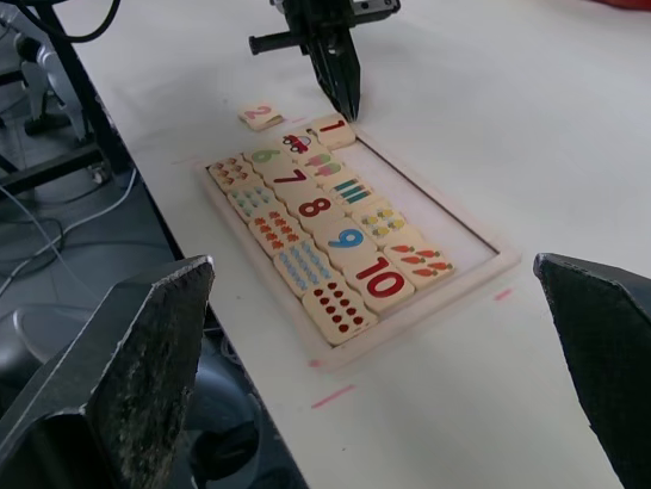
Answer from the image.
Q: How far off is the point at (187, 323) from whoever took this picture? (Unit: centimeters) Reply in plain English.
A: The point at (187, 323) appears at a camera distance of 8.7 centimeters.
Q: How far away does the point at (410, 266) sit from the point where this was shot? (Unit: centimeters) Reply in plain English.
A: From where the picture was taken, the point at (410, 266) is about 26.2 centimeters away.
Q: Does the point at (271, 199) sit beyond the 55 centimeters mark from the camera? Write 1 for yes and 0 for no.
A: 0
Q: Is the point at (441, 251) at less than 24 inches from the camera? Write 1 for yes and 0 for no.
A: 1
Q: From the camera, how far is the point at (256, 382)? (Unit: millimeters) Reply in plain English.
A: In camera coordinates, the point at (256, 382) has a depth of 223 millimeters.
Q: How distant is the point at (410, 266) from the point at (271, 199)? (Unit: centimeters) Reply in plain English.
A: As the crow flies, the point at (271, 199) to the point at (410, 266) is 10.7 centimeters.
